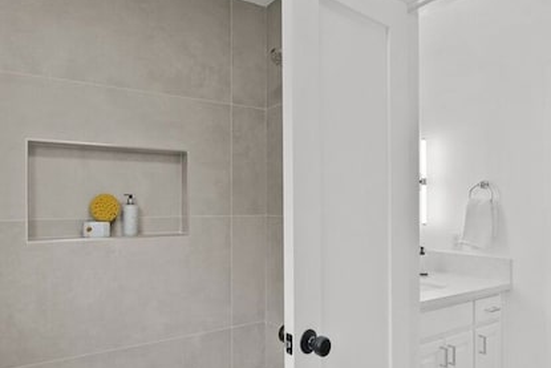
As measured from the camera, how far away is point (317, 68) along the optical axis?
1.16 metres

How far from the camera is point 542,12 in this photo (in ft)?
8.53

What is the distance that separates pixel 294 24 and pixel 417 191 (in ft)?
2.60

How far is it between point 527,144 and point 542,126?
143 millimetres

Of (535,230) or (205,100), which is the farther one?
(535,230)

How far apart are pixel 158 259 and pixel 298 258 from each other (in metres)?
1.02

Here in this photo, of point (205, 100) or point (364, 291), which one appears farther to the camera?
point (205, 100)

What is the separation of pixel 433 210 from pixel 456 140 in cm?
57

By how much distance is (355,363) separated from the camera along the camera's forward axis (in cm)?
125

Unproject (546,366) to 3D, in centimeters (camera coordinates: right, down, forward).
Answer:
(157, 108, 248)

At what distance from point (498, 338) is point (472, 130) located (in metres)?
1.43

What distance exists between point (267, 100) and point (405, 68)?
0.92 m

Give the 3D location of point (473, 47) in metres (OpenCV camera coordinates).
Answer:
(1.35, -0.94, 3.04)

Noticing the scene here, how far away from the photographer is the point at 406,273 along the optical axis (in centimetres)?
150

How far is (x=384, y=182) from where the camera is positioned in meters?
1.41

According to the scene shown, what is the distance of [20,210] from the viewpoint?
1485 mm

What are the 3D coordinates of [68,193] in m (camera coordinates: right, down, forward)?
(-0.94, 0.04, 1.68)

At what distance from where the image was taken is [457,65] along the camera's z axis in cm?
318

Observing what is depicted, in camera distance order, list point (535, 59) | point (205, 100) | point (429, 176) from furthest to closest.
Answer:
point (429, 176) → point (535, 59) → point (205, 100)

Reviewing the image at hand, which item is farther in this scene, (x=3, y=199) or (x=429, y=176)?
(x=429, y=176)

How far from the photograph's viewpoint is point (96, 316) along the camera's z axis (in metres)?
1.64

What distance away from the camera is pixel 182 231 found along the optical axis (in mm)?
1980

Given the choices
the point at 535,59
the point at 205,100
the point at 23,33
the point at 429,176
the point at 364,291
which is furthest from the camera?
the point at 429,176
